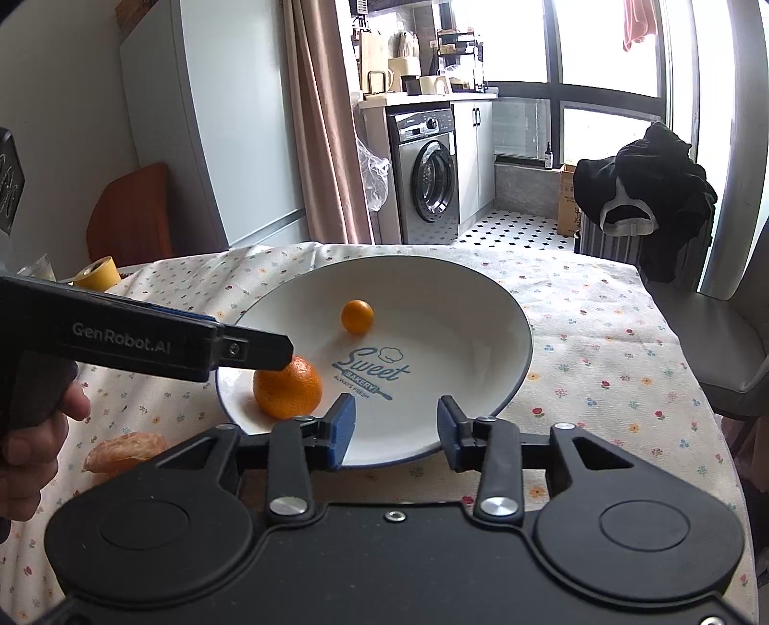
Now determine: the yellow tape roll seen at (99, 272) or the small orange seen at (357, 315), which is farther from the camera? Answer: yellow tape roll
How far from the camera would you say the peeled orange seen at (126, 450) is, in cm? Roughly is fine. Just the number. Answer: 17
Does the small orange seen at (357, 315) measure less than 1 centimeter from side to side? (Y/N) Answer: N.
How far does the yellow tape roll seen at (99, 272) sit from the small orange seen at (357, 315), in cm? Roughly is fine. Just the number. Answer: 45
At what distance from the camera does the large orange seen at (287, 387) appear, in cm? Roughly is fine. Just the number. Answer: 20
